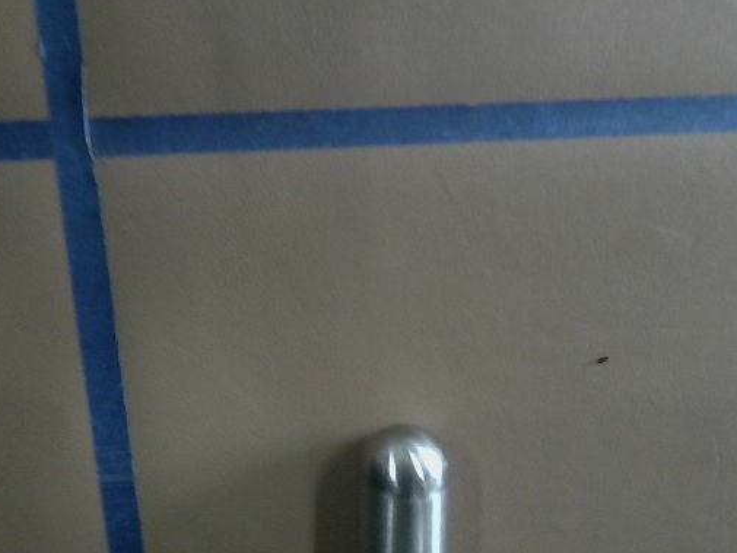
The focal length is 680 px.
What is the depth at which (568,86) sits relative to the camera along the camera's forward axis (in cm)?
17.3

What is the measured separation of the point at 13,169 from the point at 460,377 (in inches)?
5.00

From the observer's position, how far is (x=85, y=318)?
17.8 centimetres

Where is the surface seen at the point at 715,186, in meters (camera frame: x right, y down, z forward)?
(0.093, -0.024, 0.181)

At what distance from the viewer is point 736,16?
172 millimetres

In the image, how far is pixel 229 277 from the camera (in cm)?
17.8

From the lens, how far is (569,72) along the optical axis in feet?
0.566

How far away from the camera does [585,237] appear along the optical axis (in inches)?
7.17

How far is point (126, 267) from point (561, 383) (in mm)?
122

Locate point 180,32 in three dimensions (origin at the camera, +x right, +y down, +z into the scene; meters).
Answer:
(-0.045, -0.059, 0.165)

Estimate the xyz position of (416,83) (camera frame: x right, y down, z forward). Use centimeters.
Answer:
(1.2, -4.8, 17.1)

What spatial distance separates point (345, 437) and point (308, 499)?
0.022m

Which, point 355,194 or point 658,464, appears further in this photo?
point 658,464

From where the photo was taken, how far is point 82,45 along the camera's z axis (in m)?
0.164

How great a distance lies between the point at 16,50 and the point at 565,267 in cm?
14.8

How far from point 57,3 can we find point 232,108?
0.047 metres

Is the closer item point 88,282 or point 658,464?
point 88,282

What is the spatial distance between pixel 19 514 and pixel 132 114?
0.114 m

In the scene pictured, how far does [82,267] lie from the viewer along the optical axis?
17.5 centimetres

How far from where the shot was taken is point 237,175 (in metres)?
0.173
